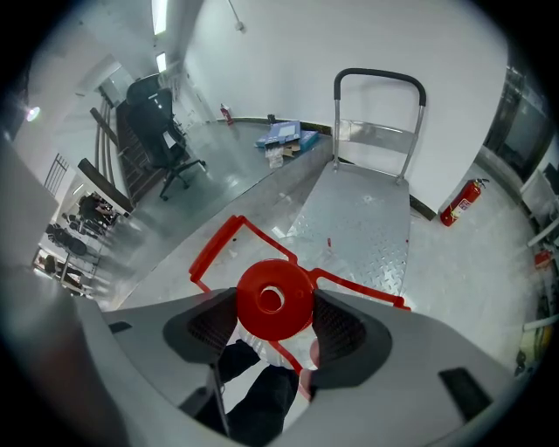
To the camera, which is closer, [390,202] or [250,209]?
[390,202]

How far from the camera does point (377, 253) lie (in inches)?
20.91

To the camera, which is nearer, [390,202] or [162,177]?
[390,202]

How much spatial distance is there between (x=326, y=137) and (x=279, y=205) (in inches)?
30.18

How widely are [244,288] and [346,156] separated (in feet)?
4.223

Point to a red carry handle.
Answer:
(217, 245)

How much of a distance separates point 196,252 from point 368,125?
1.431 m

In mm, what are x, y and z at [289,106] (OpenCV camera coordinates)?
(106, -1232, 1110)

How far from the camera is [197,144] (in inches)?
81.54

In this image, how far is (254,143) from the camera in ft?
4.232

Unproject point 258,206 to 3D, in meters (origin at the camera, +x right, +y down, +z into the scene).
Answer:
(-0.164, -0.140, 1.002)

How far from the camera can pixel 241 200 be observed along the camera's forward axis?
87.7cm

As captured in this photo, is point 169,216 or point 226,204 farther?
point 169,216

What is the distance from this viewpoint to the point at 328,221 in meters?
0.704

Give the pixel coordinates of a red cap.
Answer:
(274,299)

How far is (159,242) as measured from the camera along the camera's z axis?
855 millimetres

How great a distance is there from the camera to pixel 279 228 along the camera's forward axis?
97.1 cm

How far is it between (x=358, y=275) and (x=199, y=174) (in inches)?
63.92

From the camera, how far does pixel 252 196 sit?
91.6 centimetres
